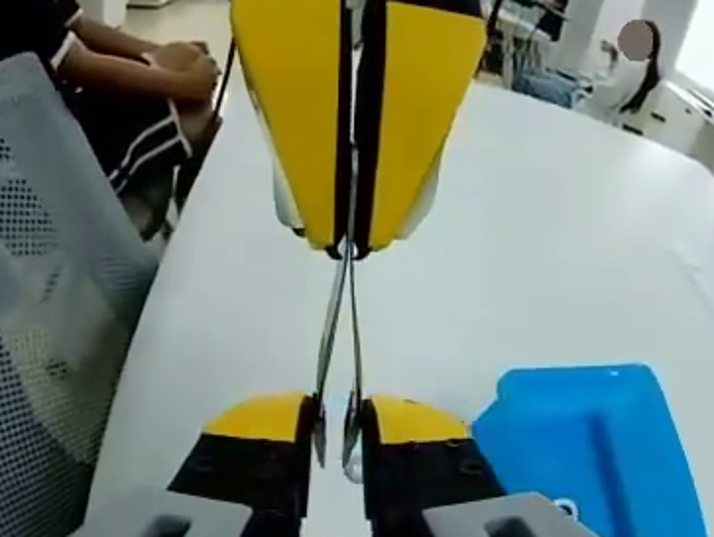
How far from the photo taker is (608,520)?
7.35 inches

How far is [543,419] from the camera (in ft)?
0.75

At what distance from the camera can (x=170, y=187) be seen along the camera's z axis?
796 millimetres

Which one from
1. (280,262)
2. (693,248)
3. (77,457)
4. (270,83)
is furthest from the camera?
(693,248)

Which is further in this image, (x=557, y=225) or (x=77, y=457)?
(x=557, y=225)

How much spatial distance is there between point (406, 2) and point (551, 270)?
0.33 meters

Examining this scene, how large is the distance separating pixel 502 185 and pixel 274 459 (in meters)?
0.42

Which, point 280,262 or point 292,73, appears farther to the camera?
point 280,262

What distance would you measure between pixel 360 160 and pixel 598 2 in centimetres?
504.3

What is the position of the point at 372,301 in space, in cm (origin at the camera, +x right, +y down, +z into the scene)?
(1.1, 2.3, 28.2)

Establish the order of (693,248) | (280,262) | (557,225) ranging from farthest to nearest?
(693,248)
(557,225)
(280,262)

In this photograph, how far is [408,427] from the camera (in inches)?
3.59

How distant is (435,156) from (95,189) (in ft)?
0.71

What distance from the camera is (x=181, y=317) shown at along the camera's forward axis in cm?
23.6

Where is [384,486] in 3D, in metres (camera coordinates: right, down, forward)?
(0.005, 0.042, 0.072)

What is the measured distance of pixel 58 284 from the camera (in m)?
0.20

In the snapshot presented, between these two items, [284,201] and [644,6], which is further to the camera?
[644,6]

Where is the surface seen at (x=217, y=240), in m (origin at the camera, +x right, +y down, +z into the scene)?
(-0.100, -0.018, 0.287)

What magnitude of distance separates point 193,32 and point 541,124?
311.6 centimetres

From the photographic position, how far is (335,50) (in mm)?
68

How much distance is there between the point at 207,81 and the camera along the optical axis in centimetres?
74.5

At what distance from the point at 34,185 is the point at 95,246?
0.06 meters

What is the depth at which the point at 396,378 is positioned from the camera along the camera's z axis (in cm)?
24.3
